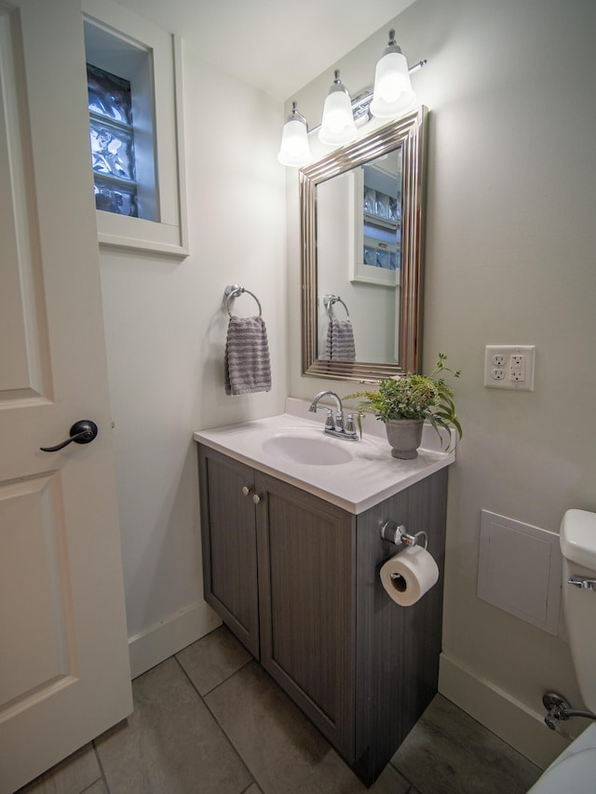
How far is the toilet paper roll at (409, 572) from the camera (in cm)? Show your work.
Edge pixels: (386, 593), (433, 558)
Actual span ~ 14.2 cm
Span in pixels = sqrt((433 - 386)**2 + (593 - 558)**2) = 59 px
Focal length ~ 360 px
Distance from the camera = focal length * actual span / span in pixels = 360 * 14.2 / 59 = 86.6 cm
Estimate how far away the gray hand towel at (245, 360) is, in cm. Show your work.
Edge pixels: (244, 317), (249, 394)
Actual span ~ 30.9 cm
Span in pixels = sqrt((249 - 244)**2 + (394 - 317)**2) = 77 px
Distance from the camera = focal length * actual span / span in pixels = 360 * 30.9 / 77 = 144.5 cm
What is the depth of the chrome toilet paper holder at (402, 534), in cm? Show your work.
Edge pixels: (380, 529), (427, 543)
Actual span ~ 12.6 cm
Span in pixels = sqrt((427 - 380)**2 + (543 - 529)**2) = 49 px
Distance from the camera = focal length * actual span / span in pixels = 360 * 12.6 / 49 = 92.6 cm
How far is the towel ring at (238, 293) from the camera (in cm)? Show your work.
Edge pixels: (223, 302), (260, 302)
Actual span ~ 14.8 cm
Span in pixels = 260 - 223 = 37 px
Distance from the camera = focal length * actual span / span in pixels = 360 * 14.8 / 37 = 144.0 cm
